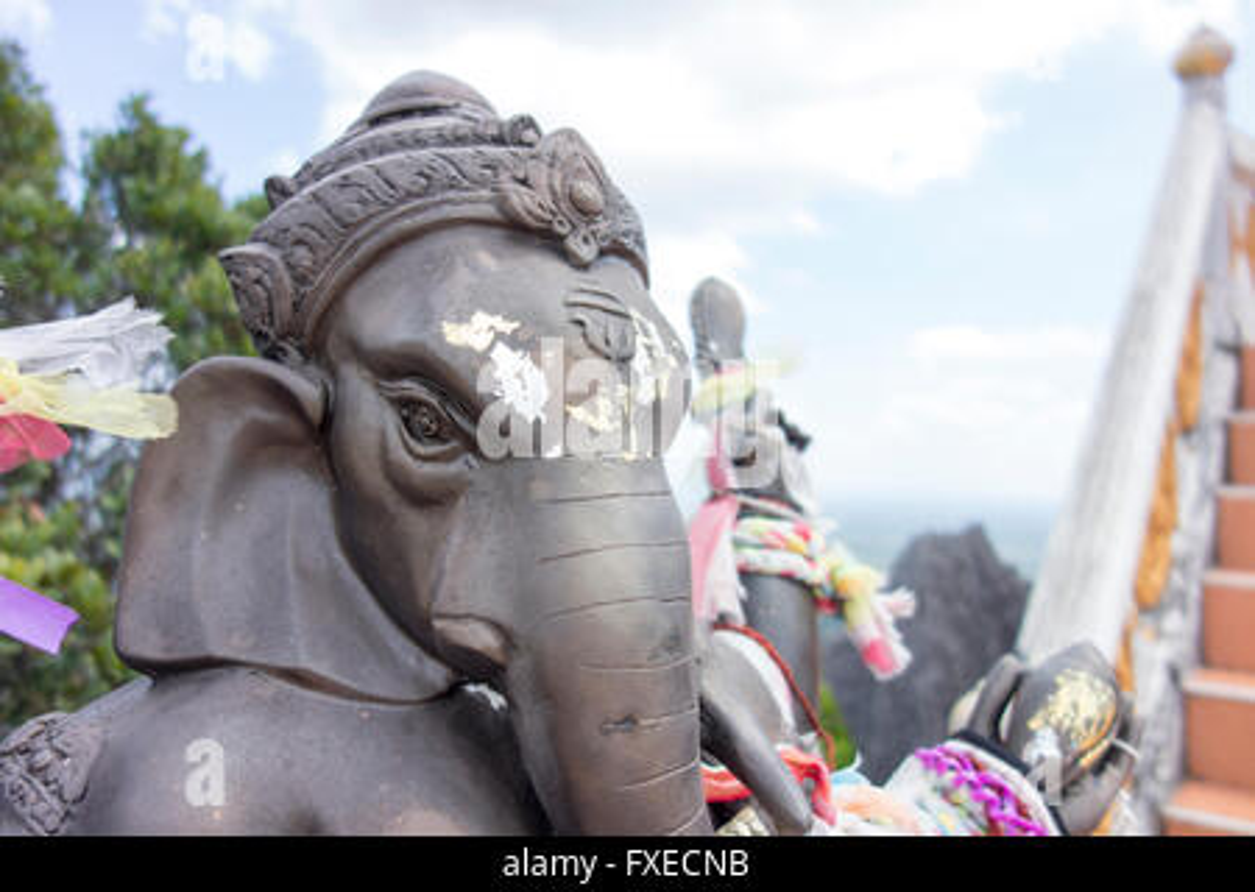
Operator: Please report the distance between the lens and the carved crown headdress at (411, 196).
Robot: 102.8 cm.
